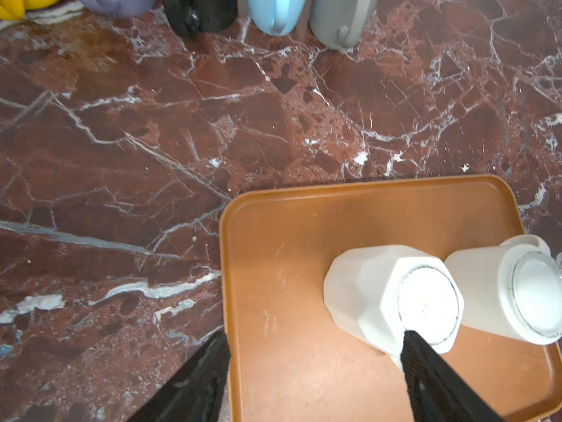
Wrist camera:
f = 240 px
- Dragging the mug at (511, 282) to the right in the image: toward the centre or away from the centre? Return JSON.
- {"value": "away from the centre"}
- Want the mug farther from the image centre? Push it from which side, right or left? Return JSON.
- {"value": "left"}
